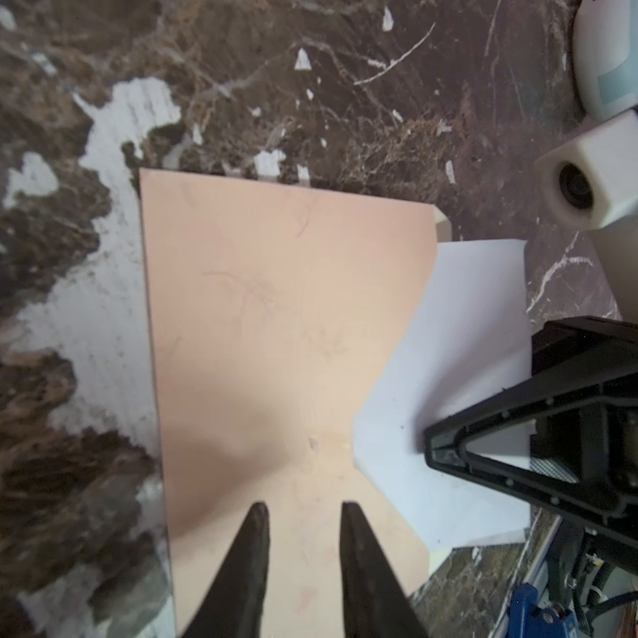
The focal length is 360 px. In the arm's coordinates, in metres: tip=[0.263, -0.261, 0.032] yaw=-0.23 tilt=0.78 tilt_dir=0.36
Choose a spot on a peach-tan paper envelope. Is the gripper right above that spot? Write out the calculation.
Peach-tan paper envelope: at (276, 309)
Spot straight below the gripper: (249, 486)
Error right in the picture ≈ 0.010 m
Error up in the picture ≈ 0.052 m
Picture right, in the arm's axes = (cos(yaw), sin(yaw)) = (cos(-0.23), sin(-0.23)) = (0.974, -0.228)
Picture up, in the arm's axes = (-sin(yaw), cos(yaw)) = (0.228, 0.974)
Move = error right · picture right + error up · picture up = 0.010 · (0.974, -0.228) + 0.052 · (0.228, 0.974) = (0.022, 0.048) m
Goal = tip + move = (0.263, -0.261) + (0.022, 0.048) = (0.285, -0.213) m
Length of the move = √(0.022² + 0.048²) = 0.053 m
Lined up (within 0.02 m)? 0.053 ≥ 0.02, so no
